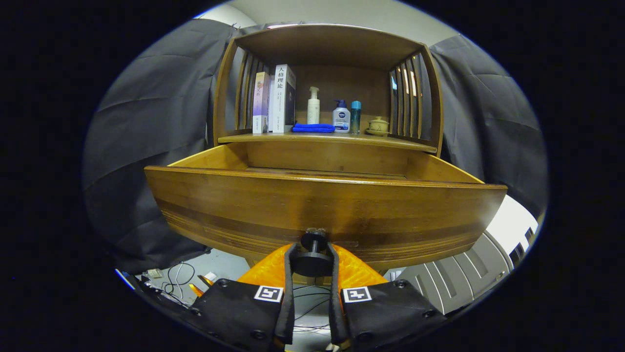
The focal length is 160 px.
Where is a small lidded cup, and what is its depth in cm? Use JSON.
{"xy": [378, 126], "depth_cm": 51.8}
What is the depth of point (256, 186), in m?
0.14
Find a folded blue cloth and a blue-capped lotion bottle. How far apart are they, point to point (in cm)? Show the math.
Folded blue cloth: at (313, 128), depth ~ 48.1 cm
Blue-capped lotion bottle: at (341, 117), depth ~ 50.6 cm
Gap across the image ~ 11.4 cm
Depth gap = 50.6 - 48.1 = 2.5 cm
Total distance = sqrt(gap across the image**2 + depth gap**2) = sqrt(11.4**2 + 2.5**2) = 11.7 cm
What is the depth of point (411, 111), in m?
0.39
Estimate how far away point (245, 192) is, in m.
0.14
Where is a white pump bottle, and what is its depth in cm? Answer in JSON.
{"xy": [313, 106], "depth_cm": 50.3}
